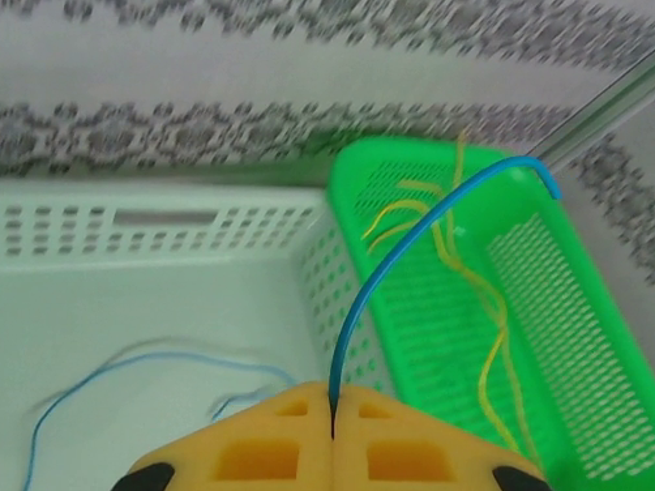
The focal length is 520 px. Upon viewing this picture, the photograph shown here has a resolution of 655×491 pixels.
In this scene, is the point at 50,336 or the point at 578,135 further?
the point at 578,135

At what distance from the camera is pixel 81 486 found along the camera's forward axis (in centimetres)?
30.2

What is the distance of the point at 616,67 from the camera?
572mm

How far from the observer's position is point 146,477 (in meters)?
0.06

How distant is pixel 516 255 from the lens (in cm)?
52.8

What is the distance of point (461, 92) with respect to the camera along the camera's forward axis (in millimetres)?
481

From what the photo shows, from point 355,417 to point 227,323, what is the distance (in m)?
0.32

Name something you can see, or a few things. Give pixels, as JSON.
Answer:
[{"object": "thin blue cable", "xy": [371, 284]}]

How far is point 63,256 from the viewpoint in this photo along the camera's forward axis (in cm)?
34.4

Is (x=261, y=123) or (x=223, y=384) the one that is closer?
(x=223, y=384)

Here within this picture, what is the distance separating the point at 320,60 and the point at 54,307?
0.807ft

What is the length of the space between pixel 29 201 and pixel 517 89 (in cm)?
45.6

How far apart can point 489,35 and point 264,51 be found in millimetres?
202

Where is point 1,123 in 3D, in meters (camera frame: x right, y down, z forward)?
(-0.189, -0.071, 0.292)

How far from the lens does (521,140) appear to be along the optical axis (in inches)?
26.04

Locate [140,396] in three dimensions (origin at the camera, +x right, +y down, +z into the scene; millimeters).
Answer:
(-123, 98, 339)

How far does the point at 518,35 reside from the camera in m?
0.43

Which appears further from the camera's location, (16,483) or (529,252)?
(529,252)
